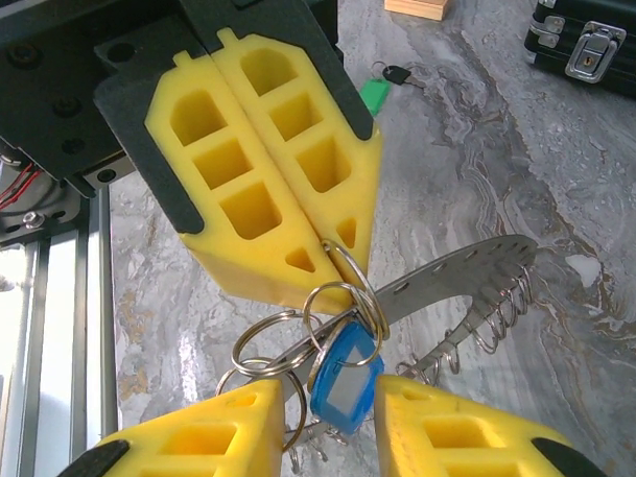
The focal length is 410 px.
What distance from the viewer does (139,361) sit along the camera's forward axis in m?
0.249

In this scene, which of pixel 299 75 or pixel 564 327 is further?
pixel 564 327

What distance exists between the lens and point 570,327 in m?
0.226

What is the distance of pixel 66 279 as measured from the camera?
290 millimetres

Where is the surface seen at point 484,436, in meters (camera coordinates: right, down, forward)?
(0.028, 0.033, 0.067)

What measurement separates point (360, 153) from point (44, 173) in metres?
0.338

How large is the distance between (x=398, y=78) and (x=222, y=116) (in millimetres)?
297

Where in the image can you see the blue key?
(345, 377)

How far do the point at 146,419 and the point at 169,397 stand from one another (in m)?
0.016

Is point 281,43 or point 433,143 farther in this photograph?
point 433,143

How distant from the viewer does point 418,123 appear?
1.054 feet

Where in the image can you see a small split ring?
(352,271)

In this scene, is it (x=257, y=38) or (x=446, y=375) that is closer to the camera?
(x=257, y=38)

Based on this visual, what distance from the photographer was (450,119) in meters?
0.319

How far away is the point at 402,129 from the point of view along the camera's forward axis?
320 mm

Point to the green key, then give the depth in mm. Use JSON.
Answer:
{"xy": [376, 94], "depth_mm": 341}

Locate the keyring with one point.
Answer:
(373, 316)

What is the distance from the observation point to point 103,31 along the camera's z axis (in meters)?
0.092

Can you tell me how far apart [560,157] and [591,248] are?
7.6 cm

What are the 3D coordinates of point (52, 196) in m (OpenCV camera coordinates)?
(-0.208, -0.033, 0.321)

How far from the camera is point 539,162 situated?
287mm
